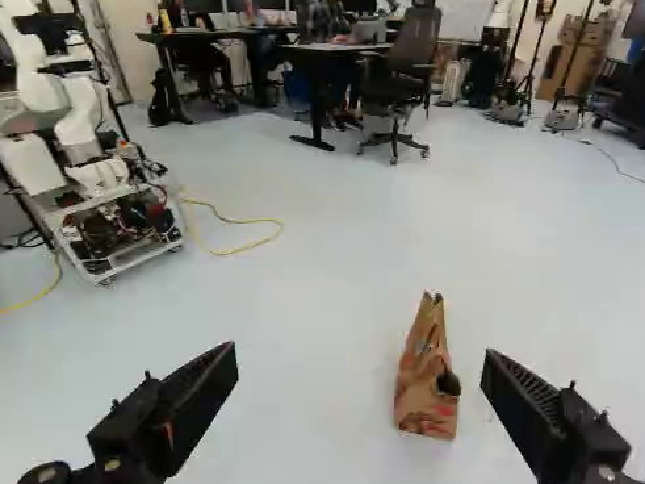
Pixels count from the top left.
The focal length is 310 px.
camera range to the surface at (577, 192) - 2.22 m.
the desk seen at (322, 49) distance from viewpoint - 2.32 m.
camera range to the surface at (315, 246) - 1.75 m.
the surface at (375, 364) observed depth - 1.09 m.
range to the surface at (306, 33) - 3.47 m.
the surface at (600, 372) range from camera - 0.98 m.
the surface at (489, 282) depth - 1.43 m.
